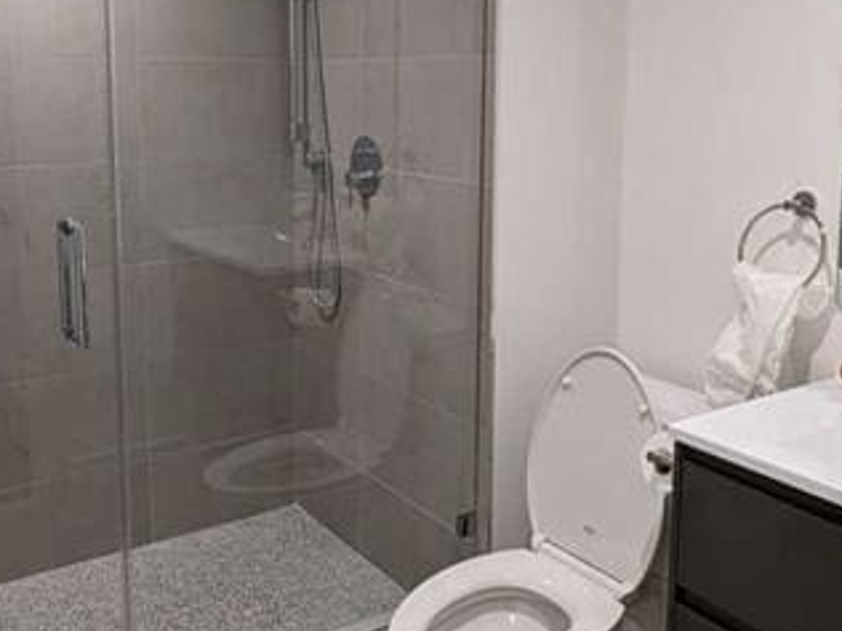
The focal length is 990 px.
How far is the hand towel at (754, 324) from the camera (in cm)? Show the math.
Edges: (772, 270), (736, 402)
Physical size ≈ 27.7 cm
Size in the image = √((772 - 736)² + (402 - 270)²) = 137 px
Depth = focal length × physical size / size in the image = 990 × 27.7 / 137 = 200.2 cm
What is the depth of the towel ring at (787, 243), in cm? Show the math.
Edges: (806, 189), (807, 285)
Physical size ≈ 19.8 cm
Size in the image = √((807 - 806)² + (285 - 189)²) = 96 px
Depth = focal length × physical size / size in the image = 990 × 19.8 / 96 = 204.2 cm
